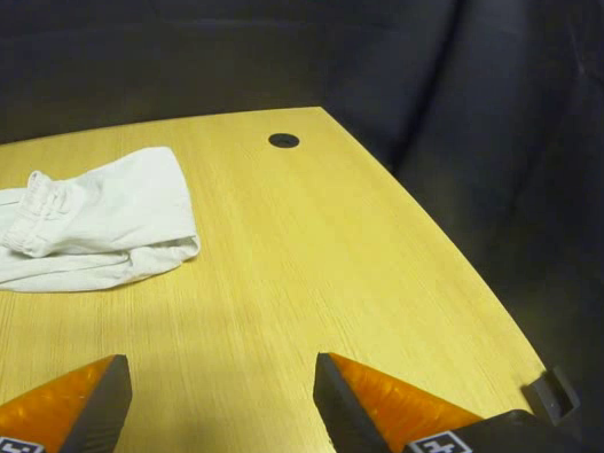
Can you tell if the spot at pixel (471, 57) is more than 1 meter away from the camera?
Nope

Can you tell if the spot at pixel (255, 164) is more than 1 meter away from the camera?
Nope

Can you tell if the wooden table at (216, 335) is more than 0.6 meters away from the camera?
Nope

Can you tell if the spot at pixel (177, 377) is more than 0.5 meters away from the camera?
Nope

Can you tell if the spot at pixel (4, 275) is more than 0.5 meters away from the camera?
Nope

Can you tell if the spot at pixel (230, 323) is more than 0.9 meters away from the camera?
Nope

